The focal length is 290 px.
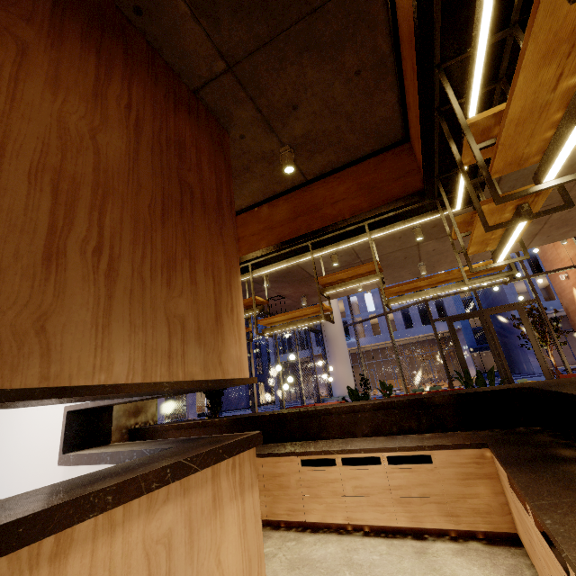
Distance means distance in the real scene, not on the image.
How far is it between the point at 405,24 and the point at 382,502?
4.43 metres

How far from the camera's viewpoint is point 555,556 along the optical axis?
1314mm

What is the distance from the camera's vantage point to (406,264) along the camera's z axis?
8.76m

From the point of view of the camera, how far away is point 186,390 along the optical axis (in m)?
2.11

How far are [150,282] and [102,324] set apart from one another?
443mm

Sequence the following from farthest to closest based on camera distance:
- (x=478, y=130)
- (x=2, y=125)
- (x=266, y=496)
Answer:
(x=266, y=496), (x=478, y=130), (x=2, y=125)

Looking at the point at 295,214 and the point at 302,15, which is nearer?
the point at 302,15

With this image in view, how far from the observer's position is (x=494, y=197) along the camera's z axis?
1.71 meters

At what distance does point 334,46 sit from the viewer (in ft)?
9.30

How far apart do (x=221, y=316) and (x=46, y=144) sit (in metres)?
1.57

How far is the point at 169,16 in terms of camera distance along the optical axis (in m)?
2.45

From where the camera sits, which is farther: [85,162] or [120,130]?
[120,130]

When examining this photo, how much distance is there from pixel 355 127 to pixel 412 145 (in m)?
0.86

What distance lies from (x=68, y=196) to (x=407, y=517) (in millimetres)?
3838

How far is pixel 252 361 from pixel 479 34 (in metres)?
9.45

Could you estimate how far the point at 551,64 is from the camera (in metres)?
1.13

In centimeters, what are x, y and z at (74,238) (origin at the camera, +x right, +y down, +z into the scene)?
(-114, -26, 153)

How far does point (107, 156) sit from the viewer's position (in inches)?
73.4

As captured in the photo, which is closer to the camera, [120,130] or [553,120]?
[553,120]

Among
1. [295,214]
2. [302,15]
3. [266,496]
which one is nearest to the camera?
[302,15]

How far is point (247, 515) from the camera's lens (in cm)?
215

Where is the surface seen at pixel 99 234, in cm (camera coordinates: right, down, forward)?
(-109, -31, 167)

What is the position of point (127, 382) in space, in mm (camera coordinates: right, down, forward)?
(-886, 524, 1588)
